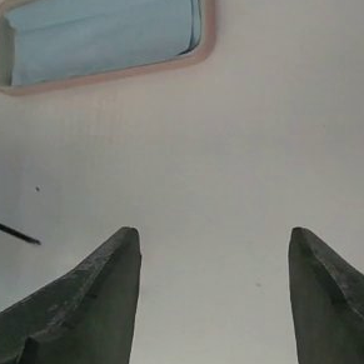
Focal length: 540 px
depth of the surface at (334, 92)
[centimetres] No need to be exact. 29 centimetres
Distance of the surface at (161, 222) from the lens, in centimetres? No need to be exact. 33 centimetres
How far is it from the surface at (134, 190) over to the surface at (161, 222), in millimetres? 28 millimetres
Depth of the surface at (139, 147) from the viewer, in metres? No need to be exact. 0.34 metres
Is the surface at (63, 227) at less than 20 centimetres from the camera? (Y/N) N
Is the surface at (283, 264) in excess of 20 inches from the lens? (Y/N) N
